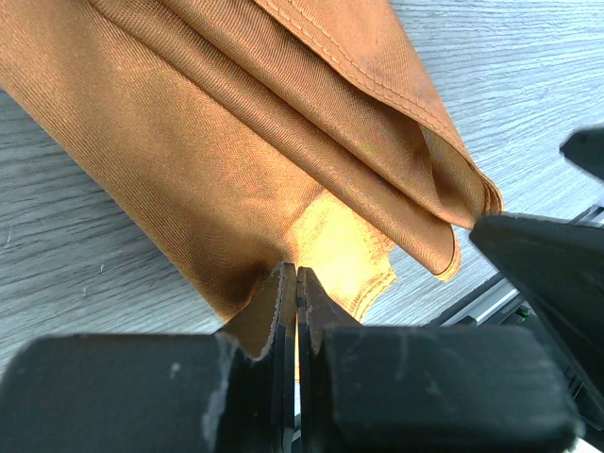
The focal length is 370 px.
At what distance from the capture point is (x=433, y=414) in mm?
30

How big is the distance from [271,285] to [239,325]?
0.03 meters

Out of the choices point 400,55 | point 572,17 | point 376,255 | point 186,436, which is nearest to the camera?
point 186,436

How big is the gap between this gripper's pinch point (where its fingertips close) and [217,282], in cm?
3.4

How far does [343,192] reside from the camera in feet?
0.43

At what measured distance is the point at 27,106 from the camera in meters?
0.08

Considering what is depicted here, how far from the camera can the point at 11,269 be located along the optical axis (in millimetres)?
96

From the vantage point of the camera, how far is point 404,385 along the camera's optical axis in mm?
31

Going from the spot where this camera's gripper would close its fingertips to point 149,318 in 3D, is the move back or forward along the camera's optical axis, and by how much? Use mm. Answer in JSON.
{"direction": "back", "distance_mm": 24}

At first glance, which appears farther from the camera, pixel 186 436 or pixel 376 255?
pixel 376 255

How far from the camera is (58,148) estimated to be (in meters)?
0.09

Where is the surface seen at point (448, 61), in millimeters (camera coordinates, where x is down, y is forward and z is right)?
(-80, 177, 70)

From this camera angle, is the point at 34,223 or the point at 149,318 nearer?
the point at 34,223

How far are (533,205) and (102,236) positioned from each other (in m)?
0.33

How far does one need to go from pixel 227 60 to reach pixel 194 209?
0.144 ft

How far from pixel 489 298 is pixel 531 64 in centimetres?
19.6

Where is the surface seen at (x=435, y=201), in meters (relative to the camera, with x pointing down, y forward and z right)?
(-0.011, 0.154, 0.055)

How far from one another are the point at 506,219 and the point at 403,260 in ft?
0.33

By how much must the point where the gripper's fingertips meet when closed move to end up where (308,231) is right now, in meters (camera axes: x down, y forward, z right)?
(-0.017, 0.004, 0.005)

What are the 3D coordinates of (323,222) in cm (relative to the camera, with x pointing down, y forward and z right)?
(-0.3, 15.7, 0.9)

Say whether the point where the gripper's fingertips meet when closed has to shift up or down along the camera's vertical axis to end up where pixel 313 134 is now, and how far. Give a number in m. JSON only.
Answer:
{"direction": "up", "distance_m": 0.048}

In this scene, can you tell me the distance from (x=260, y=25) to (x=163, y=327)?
10.2 centimetres

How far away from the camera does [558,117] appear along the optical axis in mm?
283

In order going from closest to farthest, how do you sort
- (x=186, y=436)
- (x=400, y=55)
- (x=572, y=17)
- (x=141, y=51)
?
(x=186, y=436)
(x=141, y=51)
(x=400, y=55)
(x=572, y=17)

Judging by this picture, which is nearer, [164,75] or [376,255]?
[164,75]

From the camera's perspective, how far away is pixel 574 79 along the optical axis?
27.7 centimetres

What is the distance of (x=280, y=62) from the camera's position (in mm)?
101
